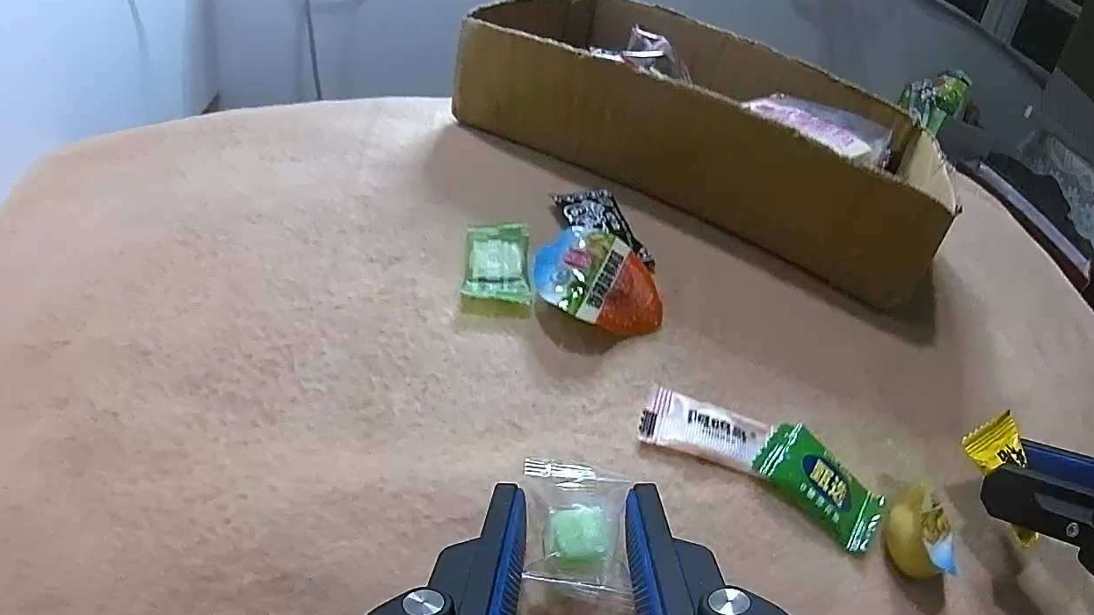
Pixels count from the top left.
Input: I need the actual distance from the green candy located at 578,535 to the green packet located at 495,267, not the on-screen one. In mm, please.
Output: About 111 millimetres
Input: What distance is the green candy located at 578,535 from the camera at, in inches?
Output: About 4.3 inches
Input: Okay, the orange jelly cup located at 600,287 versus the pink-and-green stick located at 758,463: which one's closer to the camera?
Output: The pink-and-green stick
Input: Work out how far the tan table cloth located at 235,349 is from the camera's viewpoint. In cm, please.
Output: About 15.0 centimetres
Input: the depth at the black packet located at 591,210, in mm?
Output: About 218 millimetres
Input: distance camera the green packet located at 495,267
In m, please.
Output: About 0.190 metres
